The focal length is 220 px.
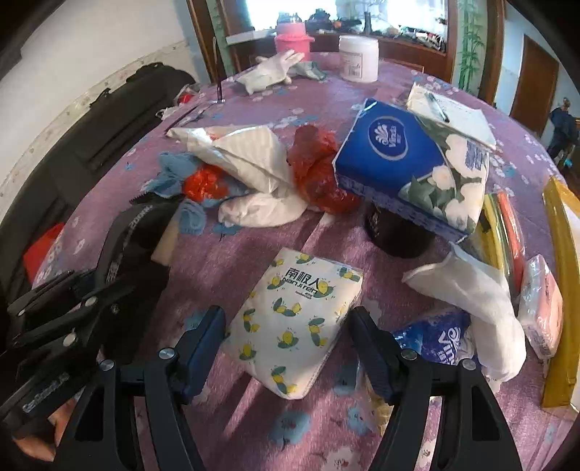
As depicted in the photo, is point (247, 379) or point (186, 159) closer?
point (247, 379)

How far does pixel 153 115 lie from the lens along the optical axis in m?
0.915

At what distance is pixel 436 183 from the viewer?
0.250 ft

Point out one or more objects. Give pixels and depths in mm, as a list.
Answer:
- table (290, 232): 166 mm

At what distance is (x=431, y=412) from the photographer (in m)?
0.085

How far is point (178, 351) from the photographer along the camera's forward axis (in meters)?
0.073

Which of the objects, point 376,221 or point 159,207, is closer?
point 159,207

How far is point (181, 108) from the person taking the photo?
0.362 meters

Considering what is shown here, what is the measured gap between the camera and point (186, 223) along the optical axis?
16.6 cm

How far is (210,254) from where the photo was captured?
166 mm

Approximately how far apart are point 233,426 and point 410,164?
0.541ft

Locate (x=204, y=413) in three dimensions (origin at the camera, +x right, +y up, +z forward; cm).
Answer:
(-5.0, -10.1, 10.3)

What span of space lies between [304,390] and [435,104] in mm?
464

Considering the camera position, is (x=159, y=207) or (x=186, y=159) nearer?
(x=159, y=207)

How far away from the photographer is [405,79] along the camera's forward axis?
13.64 inches

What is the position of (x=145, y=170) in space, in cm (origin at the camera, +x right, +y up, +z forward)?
(-20.1, 11.4, 25.7)

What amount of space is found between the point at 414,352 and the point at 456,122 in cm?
38.6

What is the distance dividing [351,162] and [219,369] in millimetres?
135
